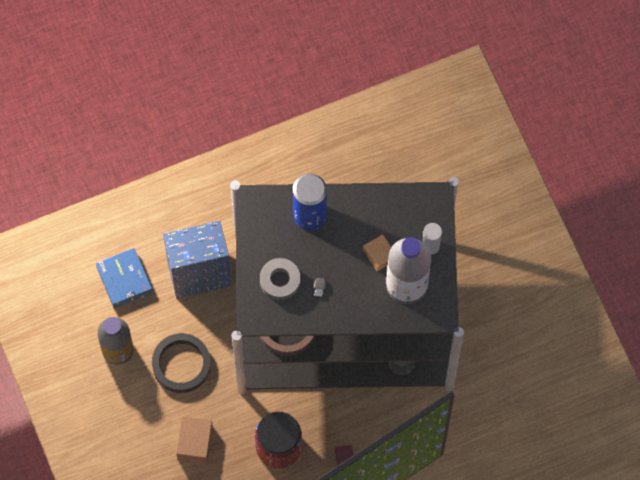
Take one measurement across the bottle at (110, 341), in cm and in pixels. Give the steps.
True size ≈ 5.4 cm
Endpoints: (100, 344), (131, 337)
Size in the image = √((131 − 100)² + (344 − 337)²) = 32 px
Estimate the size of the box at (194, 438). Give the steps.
True size ≈ 7.1 cm
Endpoints: (191, 460), (197, 418)
Size in the image = √((197 − 191)² + (460 − 418)²) = 42 px
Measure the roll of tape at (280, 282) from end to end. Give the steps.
True size ≈ 6.8 cm
Endpoints: (280, 258), (280, 299)
Size in the image = 299 − 258 = 41 px
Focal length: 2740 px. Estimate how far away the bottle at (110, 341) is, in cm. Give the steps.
Depth = focal length × true size / size in the image = 2740 × 5.4 / 32 = 462.4 cm
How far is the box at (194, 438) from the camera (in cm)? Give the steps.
Depth = focal length × true size / size in the image = 2740 × 7.1 / 42 = 463.2 cm
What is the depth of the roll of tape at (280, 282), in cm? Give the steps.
Depth = focal length × true size / size in the image = 2740 × 6.8 / 41 = 454.4 cm
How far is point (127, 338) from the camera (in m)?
4.614
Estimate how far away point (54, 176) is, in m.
5.469
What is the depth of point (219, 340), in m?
4.721
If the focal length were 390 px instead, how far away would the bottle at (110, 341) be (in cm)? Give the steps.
Depth = focal length × true size / size in the image = 390 × 5.4 / 32 = 65.8 cm
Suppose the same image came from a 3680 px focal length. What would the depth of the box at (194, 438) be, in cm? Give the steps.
Depth = focal length × true size / size in the image = 3680 × 7.1 / 42 = 622.1 cm
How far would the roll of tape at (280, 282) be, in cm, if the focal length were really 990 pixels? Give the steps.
Depth = focal length × true size / size in the image = 990 × 6.8 / 41 = 164.2 cm
